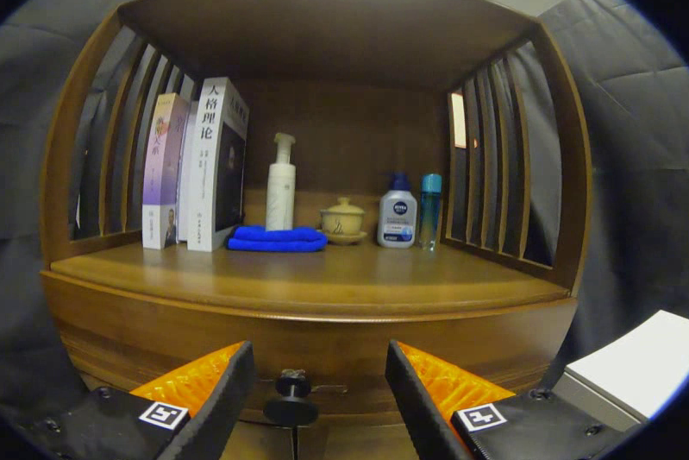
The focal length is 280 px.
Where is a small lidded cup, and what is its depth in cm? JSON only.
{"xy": [342, 222], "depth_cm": 43.6}
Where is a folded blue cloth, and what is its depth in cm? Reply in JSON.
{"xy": [277, 238], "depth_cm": 36.8}
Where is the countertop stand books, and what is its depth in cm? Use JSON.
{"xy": [202, 167], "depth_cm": 31.9}
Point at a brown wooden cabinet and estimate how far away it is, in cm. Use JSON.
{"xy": [141, 318], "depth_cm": 17.5}
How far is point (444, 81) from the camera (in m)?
0.435
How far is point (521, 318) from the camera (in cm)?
18.7
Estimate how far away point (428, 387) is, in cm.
9.8
